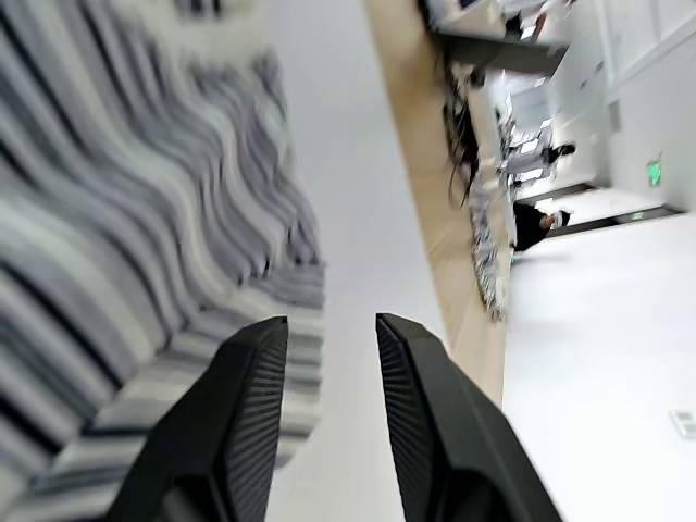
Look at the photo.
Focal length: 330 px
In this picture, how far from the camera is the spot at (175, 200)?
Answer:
111 millimetres
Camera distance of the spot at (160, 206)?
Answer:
106 millimetres
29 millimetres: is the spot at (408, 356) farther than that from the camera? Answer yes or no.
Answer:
yes
